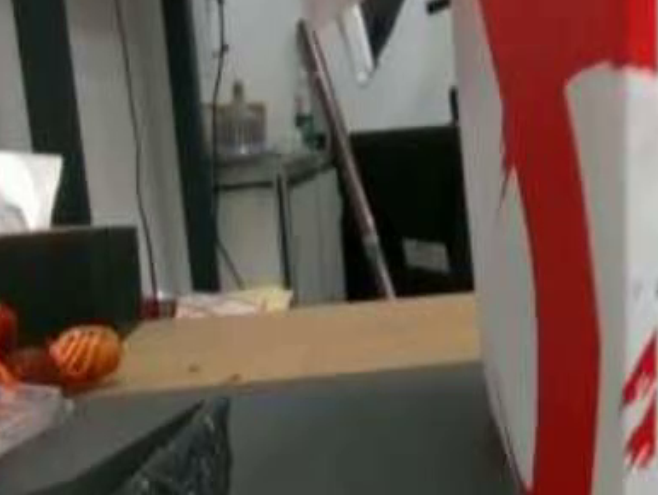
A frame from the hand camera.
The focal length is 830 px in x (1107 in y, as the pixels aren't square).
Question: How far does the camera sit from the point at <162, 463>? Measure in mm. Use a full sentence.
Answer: Relative to the camera, the point at <162, 463> sits at a depth of 107 millimeters.

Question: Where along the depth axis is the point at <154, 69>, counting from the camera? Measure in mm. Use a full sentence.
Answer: The range from the camera to the point at <154, 69> is 1441 millimeters.

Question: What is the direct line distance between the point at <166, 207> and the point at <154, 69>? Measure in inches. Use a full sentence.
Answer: The estimated distance from the point at <154, 69> to the point at <166, 207> is 6.5 inches.

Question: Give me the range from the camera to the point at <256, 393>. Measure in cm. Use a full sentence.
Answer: The point at <256, 393> appears at a camera distance of 57.1 centimeters.

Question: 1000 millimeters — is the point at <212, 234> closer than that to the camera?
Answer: no

